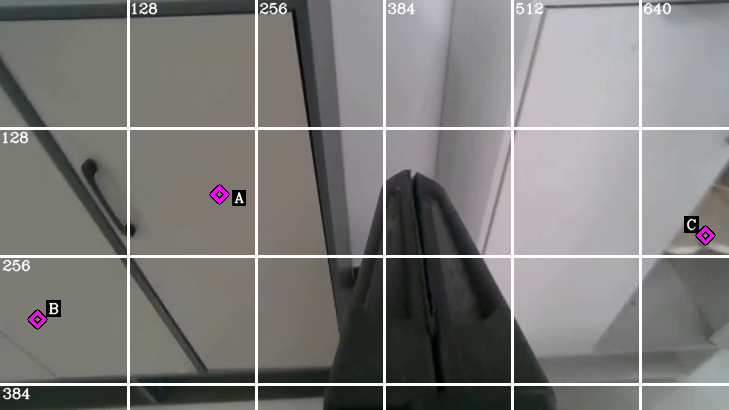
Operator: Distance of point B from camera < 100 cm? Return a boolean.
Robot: true
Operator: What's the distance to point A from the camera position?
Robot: 47.3 cm
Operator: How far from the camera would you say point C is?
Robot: 66.9 cm
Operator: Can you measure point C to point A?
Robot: 72.8 cm
